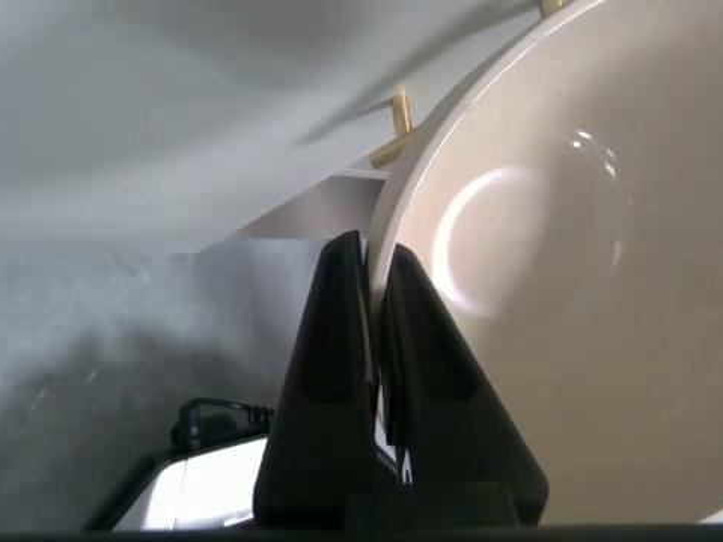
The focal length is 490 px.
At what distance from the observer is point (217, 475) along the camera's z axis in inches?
20.72

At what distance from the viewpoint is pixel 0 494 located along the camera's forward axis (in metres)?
0.587

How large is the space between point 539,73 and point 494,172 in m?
0.034

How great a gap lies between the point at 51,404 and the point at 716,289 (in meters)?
0.721

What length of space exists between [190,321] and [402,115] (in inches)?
22.81

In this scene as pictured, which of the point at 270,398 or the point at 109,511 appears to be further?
the point at 270,398

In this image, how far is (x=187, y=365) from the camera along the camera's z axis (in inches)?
29.26

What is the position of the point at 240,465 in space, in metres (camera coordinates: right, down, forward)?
(-0.136, 0.218, 0.541)

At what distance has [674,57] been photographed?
0.143 metres

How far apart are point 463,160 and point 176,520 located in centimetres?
50.9

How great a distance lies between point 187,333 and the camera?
0.747m

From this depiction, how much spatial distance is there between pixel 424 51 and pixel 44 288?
62.2 cm

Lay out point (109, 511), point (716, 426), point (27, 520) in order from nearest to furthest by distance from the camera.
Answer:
point (716, 426), point (109, 511), point (27, 520)

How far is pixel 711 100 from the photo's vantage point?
0.149 meters

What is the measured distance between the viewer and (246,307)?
812 millimetres

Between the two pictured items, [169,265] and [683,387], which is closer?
[683,387]

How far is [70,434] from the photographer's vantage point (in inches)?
25.15

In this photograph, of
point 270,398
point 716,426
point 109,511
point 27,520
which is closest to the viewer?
point 716,426

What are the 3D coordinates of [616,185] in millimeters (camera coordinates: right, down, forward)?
(86, -29, 171)

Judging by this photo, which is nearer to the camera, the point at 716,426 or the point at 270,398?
the point at 716,426

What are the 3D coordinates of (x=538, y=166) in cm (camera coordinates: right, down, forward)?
(5.8, -3.5, 16.7)

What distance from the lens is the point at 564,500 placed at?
0.153 m

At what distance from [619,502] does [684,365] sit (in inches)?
2.03
